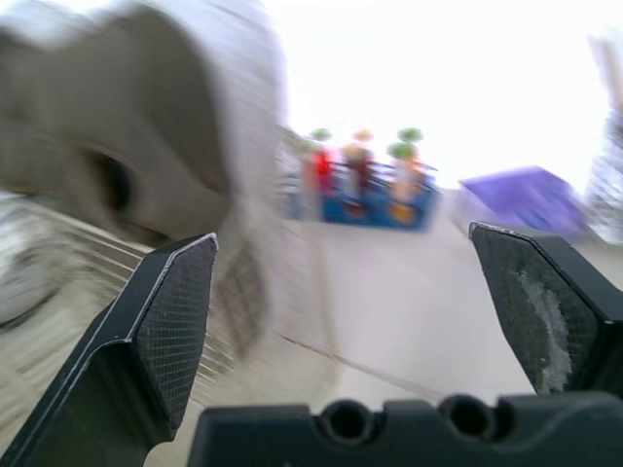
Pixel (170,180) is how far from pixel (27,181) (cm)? 16.8 cm
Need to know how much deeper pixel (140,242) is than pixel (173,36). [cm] 3.4 cm
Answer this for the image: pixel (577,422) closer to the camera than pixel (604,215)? yes
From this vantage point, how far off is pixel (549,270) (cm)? 6.9 cm
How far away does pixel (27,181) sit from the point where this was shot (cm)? 27.2 cm
